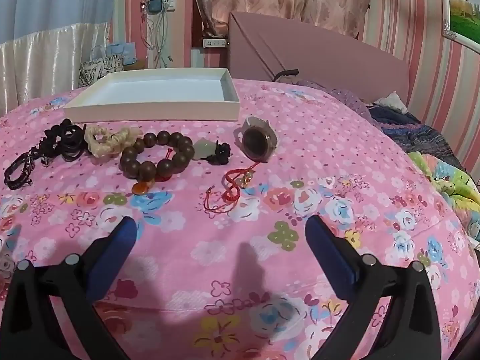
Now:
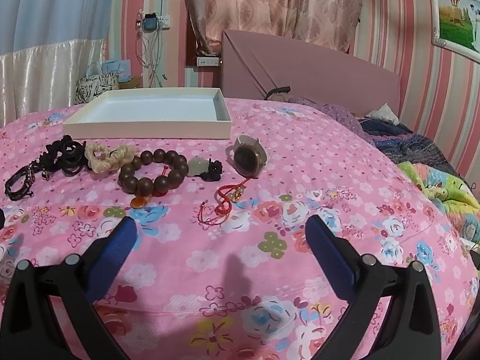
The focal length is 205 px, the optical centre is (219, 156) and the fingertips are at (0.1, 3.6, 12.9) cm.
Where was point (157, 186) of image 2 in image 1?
[160, 170]
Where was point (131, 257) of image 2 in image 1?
[132, 253]
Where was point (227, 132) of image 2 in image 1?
[235, 113]
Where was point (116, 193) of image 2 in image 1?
[117, 178]
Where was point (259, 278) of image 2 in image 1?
[268, 273]
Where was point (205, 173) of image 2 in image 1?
[212, 156]
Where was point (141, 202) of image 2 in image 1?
[143, 187]
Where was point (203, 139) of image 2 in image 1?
[210, 121]
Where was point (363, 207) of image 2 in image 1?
[376, 197]
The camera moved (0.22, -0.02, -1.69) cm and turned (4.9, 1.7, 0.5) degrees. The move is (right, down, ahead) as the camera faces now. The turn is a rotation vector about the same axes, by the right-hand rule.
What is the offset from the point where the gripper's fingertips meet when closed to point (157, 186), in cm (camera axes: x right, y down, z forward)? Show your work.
In image 1: (160, 170)
Lens distortion: small
Corrected for the turn = (160, 170) rotated by (-4.9, -1.7, -0.5) degrees = (153, 189)
Shift in x = 153 - 157 = -4 px, too small to triangulate
Estimated depth ~ 23.0 cm
Right of the camera ~ -7.3 cm
Down from the camera ~ 3.4 cm
From the fingertips = (right, down, depth) - fingertips = (-7.3, 3.4, 23.0) - (0.1, 3.6, 12.9) = (-7.4, -0.2, 10.1) cm
Would the fingertips close on that exact spot? no
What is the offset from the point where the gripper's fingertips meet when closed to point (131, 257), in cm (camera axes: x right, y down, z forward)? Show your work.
In image 1: (132, 253)
Lens distortion: too large to triangulate
Estimated depth ~ 16.0 cm
Right of the camera ~ -8.1 cm
Down from the camera ~ 9.3 cm
From the fingertips = (right, down, depth) - fingertips = (-8.1, 9.3, 16.0) - (0.1, 3.6, 12.9) = (-8.2, 5.7, 3.1) cm
Would the fingertips close on that exact spot? no
